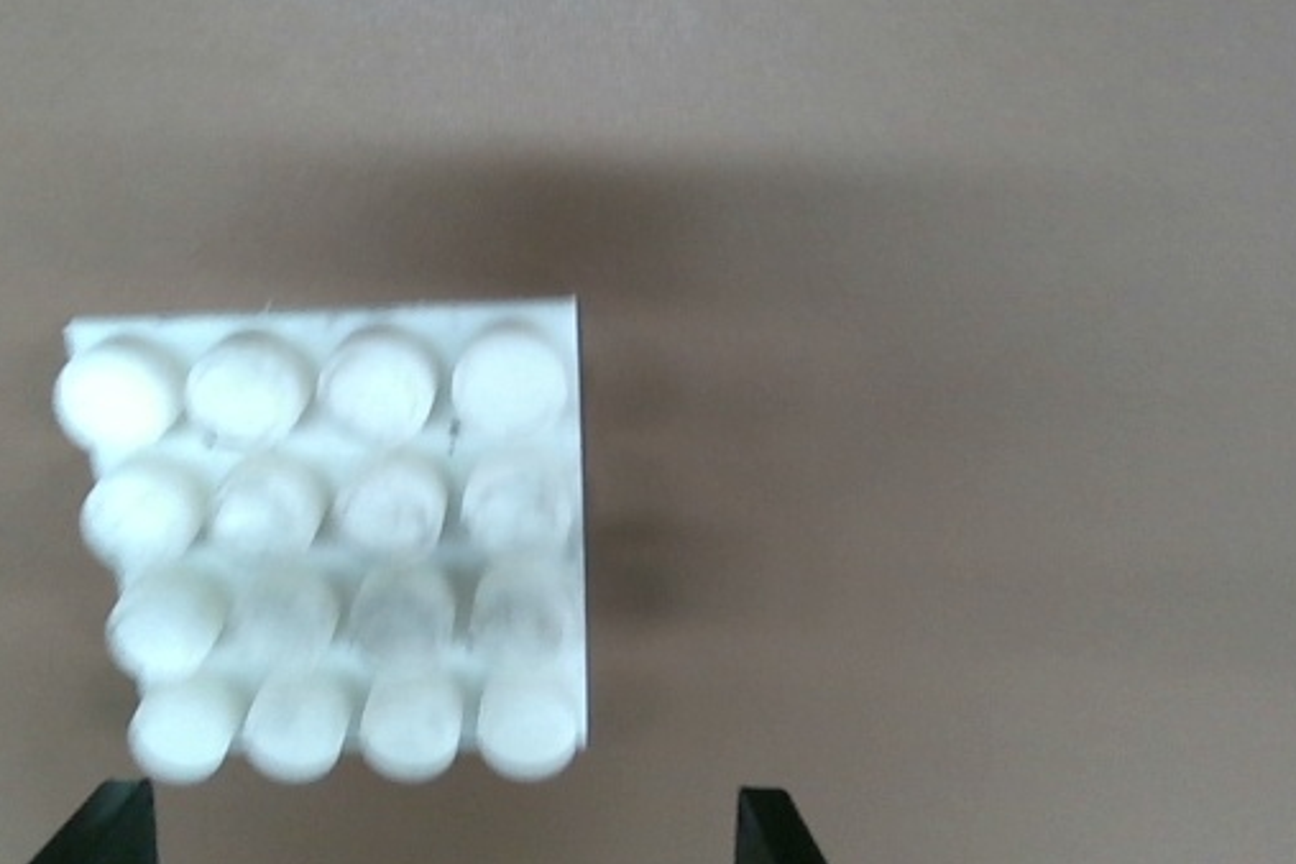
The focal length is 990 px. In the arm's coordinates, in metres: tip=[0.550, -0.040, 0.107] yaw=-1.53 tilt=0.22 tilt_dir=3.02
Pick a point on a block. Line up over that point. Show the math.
Block: at (328, 515)
Where the gripper would land: (488, 554)
Offset right in the image ≈ -0.042 m
Offset up in the image ≈ 0.009 m
Image right, in the arm's axes = (cos(yaw), sin(yaw)) = (cos(-1.53), sin(-1.53)) = (0.041, -0.999)
Image up, in the arm's axes = (-sin(yaw), cos(yaw)) = (0.999, 0.041)
Move = offset right × image right + offset up × image up = -0.042 × (0.041, -0.999) + 0.009 × (0.999, 0.041) = (0.007, 0.042) m
Target = tip + move = (0.550, -0.040) + (0.007, 0.042) = (0.557, 0.002) m
Length of the move = √(0.007² + 0.042²) = 0.043 m
Lined up before moving (within 0.02 m)? 0.043 ≥ 0.02, so no
